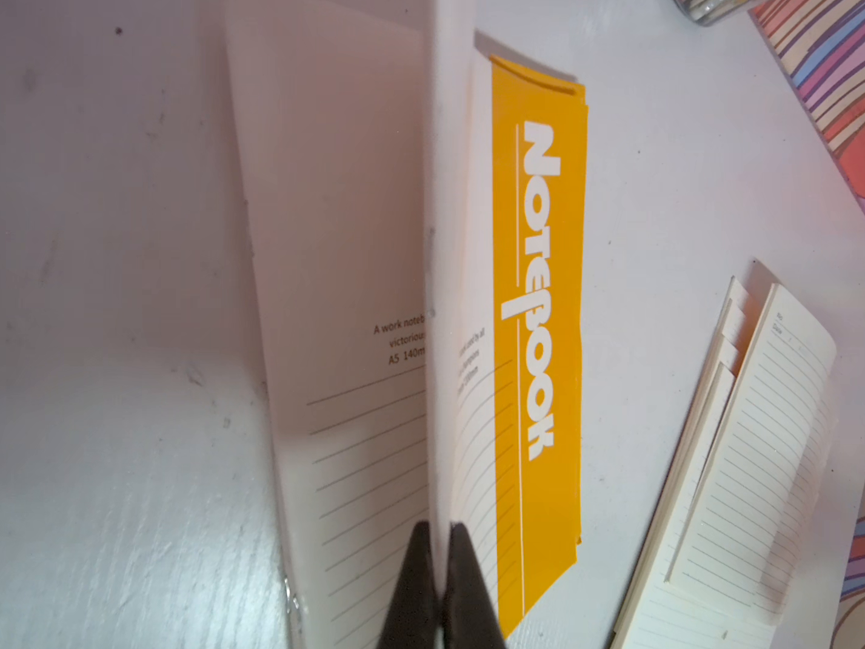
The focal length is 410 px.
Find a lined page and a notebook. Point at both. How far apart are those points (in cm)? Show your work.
Lined page: pixel (738, 556), depth ≈ 32.5 cm
Notebook: pixel (738, 498), depth ≈ 30.8 cm
Offset in the image plane ≈ 5.2 cm
Depth offset = 32.5 − 30.8 = 1.7 cm
Total distance = √(offset in the image plane² + depth offset²) = √(5.2² + 1.7²) = 5.5 cm
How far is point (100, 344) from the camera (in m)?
0.096
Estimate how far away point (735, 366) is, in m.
0.286
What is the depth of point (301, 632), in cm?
13.2
